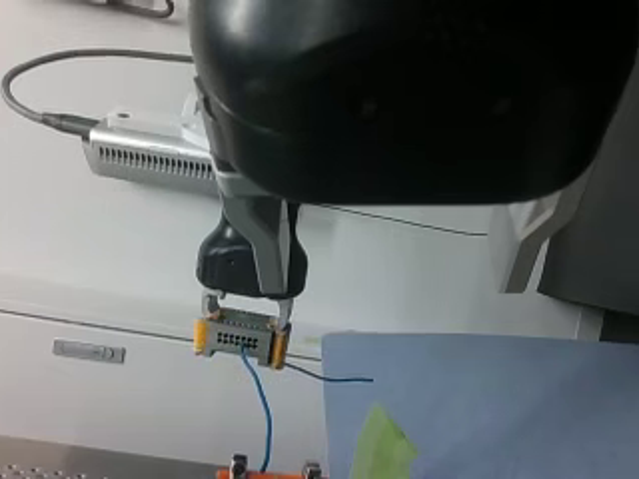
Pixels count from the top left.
The connector seen at (240,340) and the spot at pixel (32,392): which one is nearer to the camera?
=> connector seen at (240,340)
Checking: how far is the spot at pixel (592,294) from the connector seen at (240,340) in inches?
=> 36.2
What is the depth separation between the spot at pixel (340,360) and the spot at pixel (106,244), the farther of the two in inches?
=> 10.8
